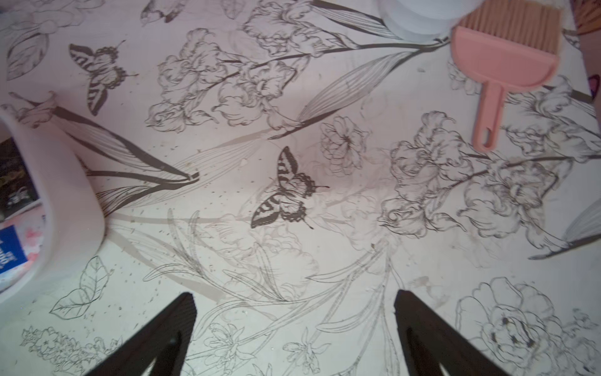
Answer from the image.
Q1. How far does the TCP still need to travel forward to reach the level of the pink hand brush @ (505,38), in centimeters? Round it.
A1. 24 centimeters along the approach axis.

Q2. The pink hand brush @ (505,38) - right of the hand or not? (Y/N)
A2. Y

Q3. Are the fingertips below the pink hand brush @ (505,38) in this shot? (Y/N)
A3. Y.

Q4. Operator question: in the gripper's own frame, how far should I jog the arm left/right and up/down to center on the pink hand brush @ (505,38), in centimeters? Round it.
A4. Move 25 centimeters right and 12 centimeters up.

